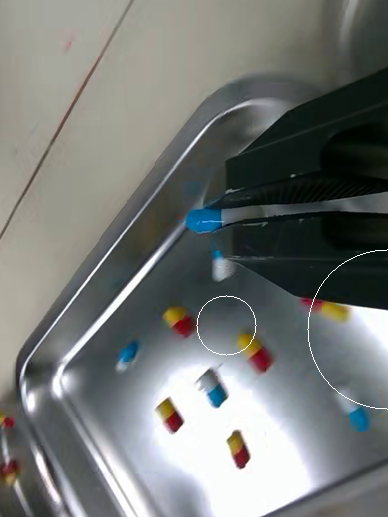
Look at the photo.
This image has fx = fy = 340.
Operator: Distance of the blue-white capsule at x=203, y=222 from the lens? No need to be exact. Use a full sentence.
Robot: The z-distance from the camera to the blue-white capsule at x=203, y=222 is 95mm.
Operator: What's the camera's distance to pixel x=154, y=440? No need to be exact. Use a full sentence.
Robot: The camera sees pixel x=154, y=440 at a depth of 236mm.
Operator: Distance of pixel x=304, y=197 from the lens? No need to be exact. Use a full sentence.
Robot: Along the camera's viewing axis, pixel x=304, y=197 is 74mm out.
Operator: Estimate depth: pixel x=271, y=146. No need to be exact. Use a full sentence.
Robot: Seen from the camera, pixel x=271, y=146 lies at a depth of 67mm.
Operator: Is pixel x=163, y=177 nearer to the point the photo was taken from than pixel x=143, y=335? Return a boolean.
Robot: True
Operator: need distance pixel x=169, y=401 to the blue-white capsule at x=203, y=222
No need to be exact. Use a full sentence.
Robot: The segment joining pixel x=169, y=401 and the blue-white capsule at x=203, y=222 has a length of 166mm.
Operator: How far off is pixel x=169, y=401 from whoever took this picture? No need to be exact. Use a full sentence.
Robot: The distance from the camera to pixel x=169, y=401 comes out to 224mm.
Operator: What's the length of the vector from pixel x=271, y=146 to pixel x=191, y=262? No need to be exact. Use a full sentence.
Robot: From pixel x=271, y=146 to pixel x=191, y=262 it is 137mm.
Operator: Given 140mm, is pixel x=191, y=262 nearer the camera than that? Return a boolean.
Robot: False
